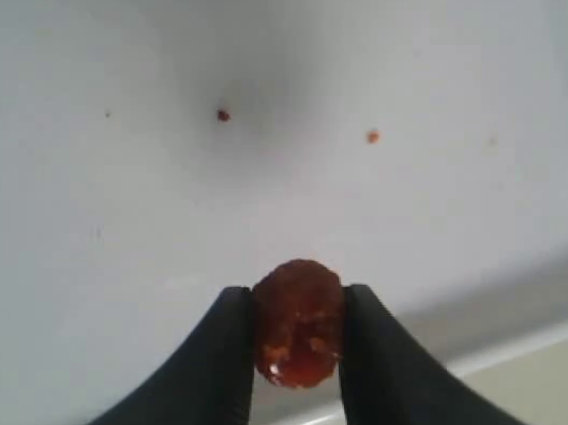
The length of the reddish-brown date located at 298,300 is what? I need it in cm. 2.6 centimetres
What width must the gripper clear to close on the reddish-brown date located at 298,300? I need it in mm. 18 millimetres
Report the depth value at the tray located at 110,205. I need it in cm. 14.1 centimetres
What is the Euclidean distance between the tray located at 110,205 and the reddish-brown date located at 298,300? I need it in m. 0.062 metres
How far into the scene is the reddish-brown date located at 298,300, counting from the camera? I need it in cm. 10.8 centimetres
